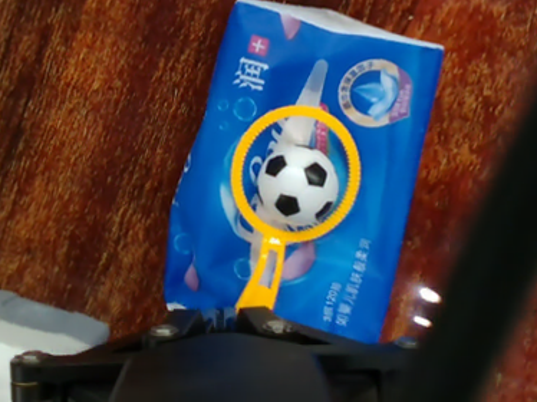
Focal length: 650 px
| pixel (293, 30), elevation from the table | 4.3 cm |
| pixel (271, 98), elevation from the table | 4.5 cm |
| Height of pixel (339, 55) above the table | 3.9 cm |
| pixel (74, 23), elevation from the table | 0.0 cm |
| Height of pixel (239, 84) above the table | 4.7 cm |
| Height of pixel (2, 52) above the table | 0.0 cm |
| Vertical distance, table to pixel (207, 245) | 4.4 cm |
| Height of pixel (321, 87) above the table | 3.9 cm |
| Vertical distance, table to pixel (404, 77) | 4.0 cm |
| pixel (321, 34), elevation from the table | 4.1 cm |
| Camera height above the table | 32.8 cm |
